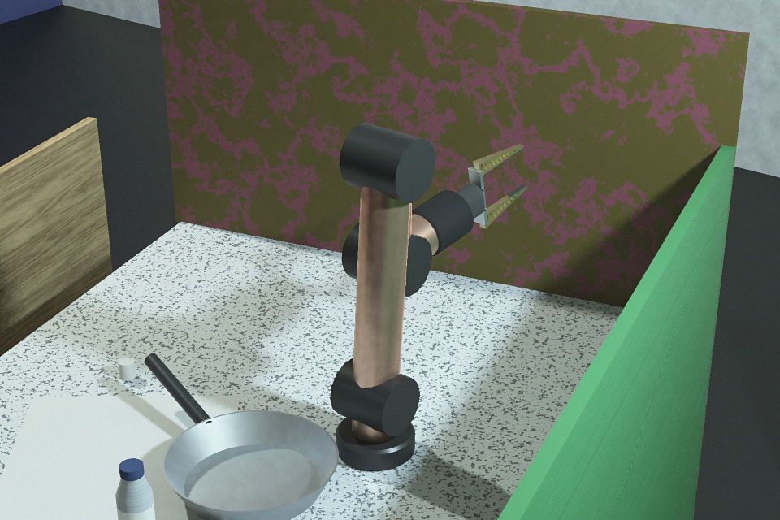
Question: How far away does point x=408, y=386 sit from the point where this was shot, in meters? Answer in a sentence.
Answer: In this image, the depth of point x=408, y=386 is roughly 1.9 m.

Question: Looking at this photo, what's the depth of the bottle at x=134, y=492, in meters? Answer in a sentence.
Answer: The camera is separated from the bottle at x=134, y=492 by 1.7 m.

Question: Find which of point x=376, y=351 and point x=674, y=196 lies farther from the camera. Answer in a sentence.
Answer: When point x=376, y=351 and point x=674, y=196 are compared by camera distance, the farther is point x=674, y=196.

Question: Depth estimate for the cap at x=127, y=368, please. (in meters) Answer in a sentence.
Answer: The range from the camera to the cap at x=127, y=368 is 2.2 m.

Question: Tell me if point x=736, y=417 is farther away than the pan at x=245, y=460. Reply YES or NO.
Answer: YES

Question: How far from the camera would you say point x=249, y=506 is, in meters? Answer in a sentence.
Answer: The picture puts point x=249, y=506 at a depth of 1.9 m.

